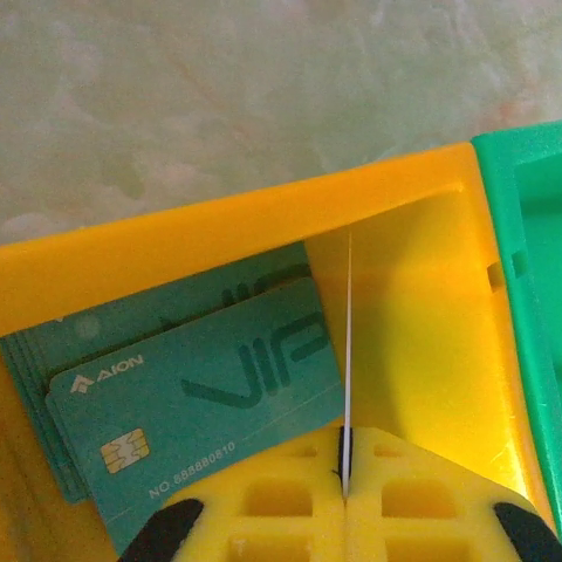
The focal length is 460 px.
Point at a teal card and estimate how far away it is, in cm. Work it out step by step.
Pixel: (175, 406)
Edges: (79, 468), (331, 347)
Apparent span = √((331 - 79)² + (468 - 347)²) = 280 px
Actual span ≈ 8.4 cm
Depth = focal length × actual span / apparent span = 460 × 8.4 / 280 = 13.8 cm
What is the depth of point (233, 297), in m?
0.15
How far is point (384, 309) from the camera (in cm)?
14.3
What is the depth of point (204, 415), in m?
0.14
